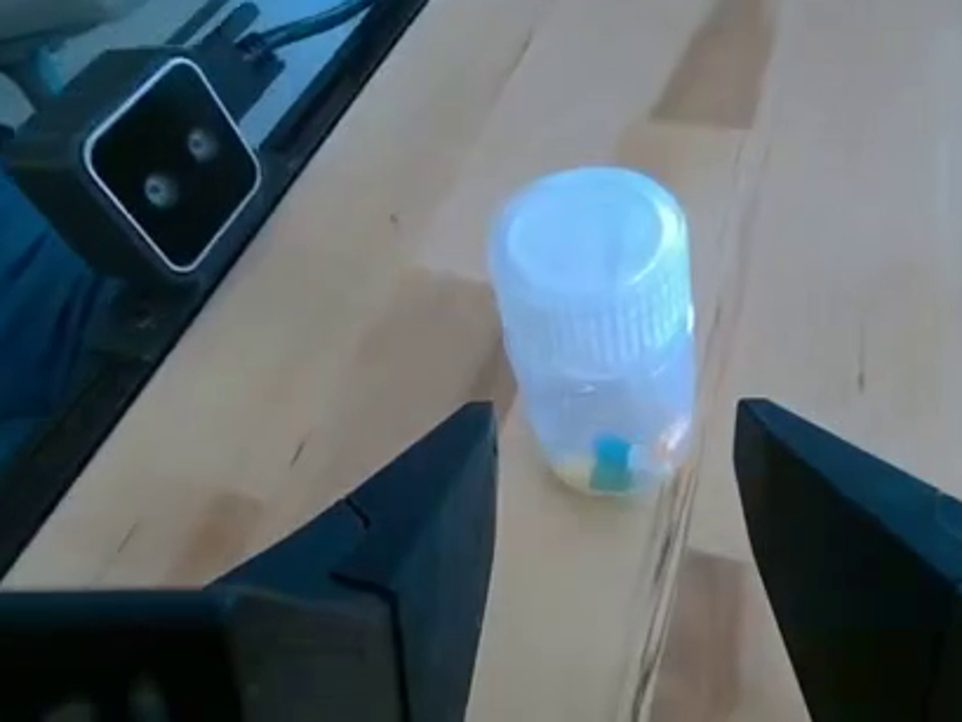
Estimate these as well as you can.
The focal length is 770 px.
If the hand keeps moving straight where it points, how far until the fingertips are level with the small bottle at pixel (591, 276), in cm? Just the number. 1.3
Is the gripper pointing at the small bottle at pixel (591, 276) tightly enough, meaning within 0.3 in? Nope.
